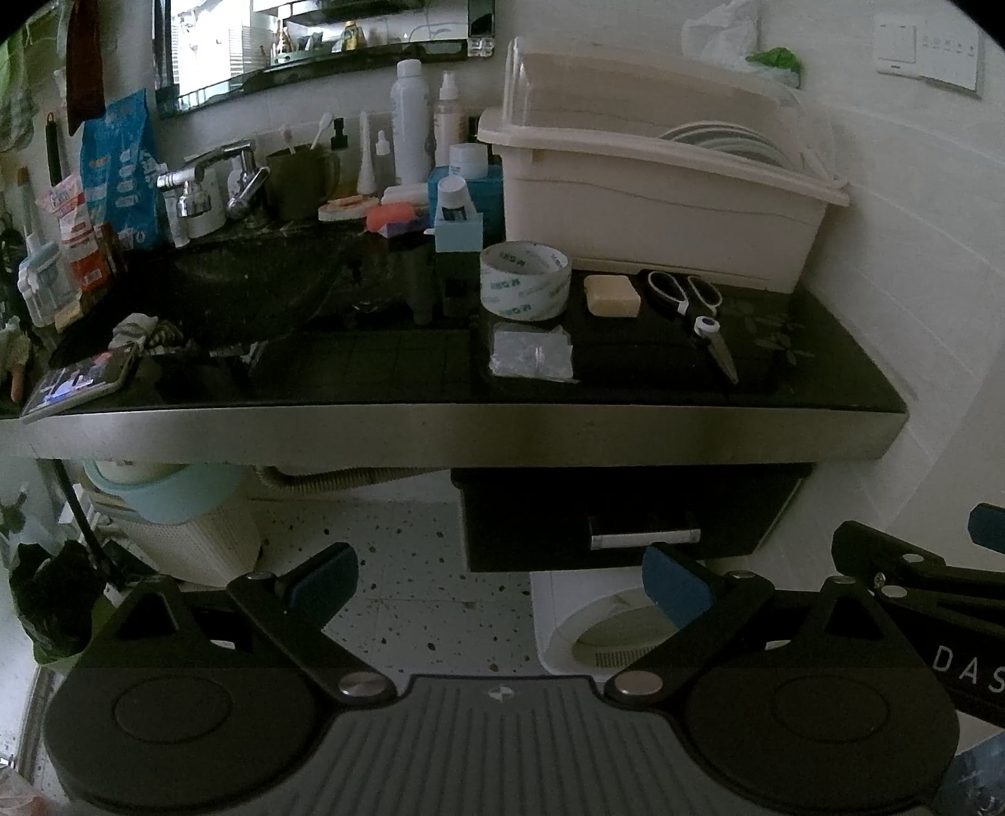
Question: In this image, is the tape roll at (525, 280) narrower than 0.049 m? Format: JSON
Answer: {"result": false}

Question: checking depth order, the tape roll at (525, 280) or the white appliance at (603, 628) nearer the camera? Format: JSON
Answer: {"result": "tape roll"}

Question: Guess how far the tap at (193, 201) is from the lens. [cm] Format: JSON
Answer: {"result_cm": 42.0}

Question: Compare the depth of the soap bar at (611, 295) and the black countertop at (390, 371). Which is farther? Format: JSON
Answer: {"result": "soap bar"}

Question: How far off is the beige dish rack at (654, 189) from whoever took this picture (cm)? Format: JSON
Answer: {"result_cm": 39.6}

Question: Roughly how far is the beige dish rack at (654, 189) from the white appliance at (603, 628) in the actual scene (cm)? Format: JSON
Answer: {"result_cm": 63.6}

